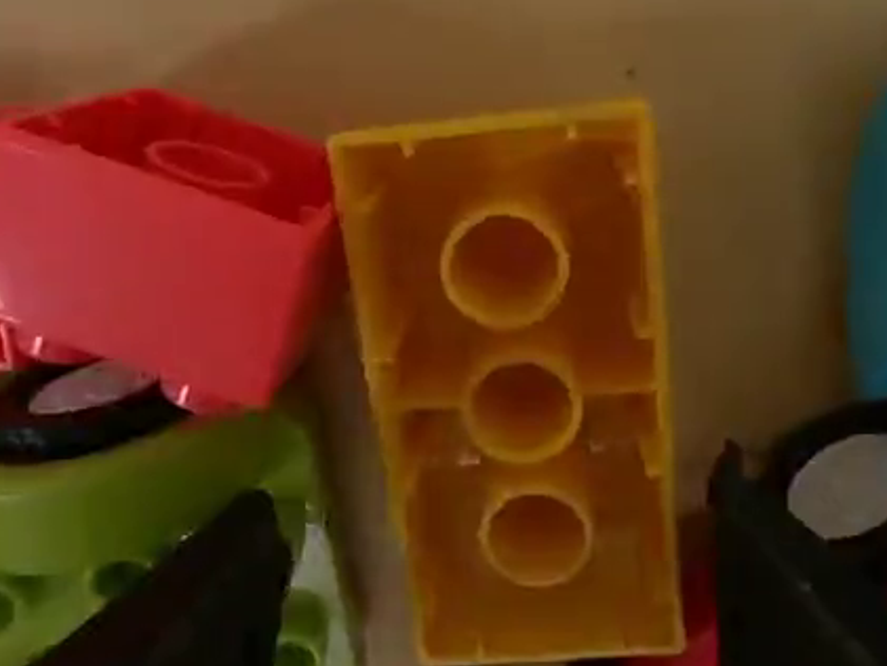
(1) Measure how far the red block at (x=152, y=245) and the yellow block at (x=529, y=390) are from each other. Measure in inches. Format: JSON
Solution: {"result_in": 1.7}
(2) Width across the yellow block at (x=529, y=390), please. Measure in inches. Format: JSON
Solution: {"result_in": 1.2}
